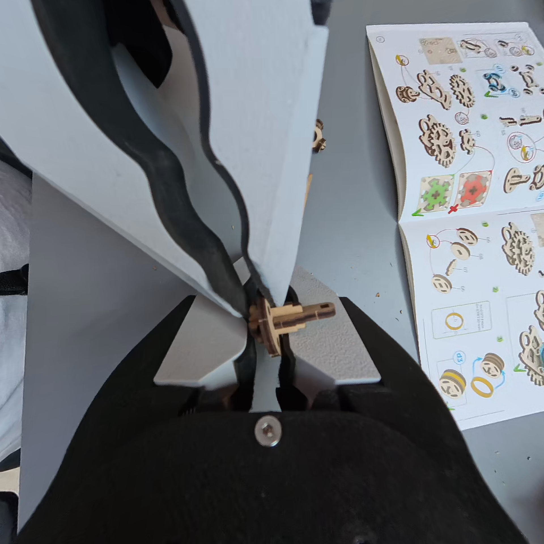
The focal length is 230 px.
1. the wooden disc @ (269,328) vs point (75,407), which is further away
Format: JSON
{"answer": "point (75,407)"}
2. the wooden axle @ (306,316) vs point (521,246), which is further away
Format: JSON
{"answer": "point (521,246)"}
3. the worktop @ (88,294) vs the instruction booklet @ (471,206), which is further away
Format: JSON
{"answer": "instruction booklet"}
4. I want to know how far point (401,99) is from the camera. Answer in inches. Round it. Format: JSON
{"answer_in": 6}
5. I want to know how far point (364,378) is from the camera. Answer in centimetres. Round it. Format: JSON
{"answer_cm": 6}
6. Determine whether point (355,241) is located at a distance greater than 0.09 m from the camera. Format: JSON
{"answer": true}
